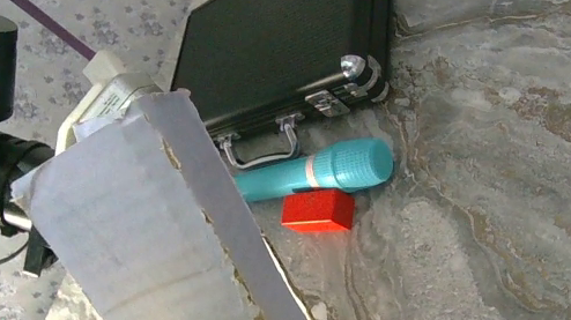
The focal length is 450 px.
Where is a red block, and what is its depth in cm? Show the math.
Position in the image: (318, 210)
Edge pixels: (283, 210), (353, 210)
Apparent size = 353 − 283 = 70 px
Physical size ≈ 6.4 cm
Distance from the camera = focal length × physical size ÷ apparent size = 450 × 6.4 ÷ 70 = 41.1 cm
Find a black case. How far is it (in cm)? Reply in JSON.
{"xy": [264, 49], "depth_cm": 47.5}
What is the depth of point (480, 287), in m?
0.312
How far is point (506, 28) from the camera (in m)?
0.367
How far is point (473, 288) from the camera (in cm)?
31.5
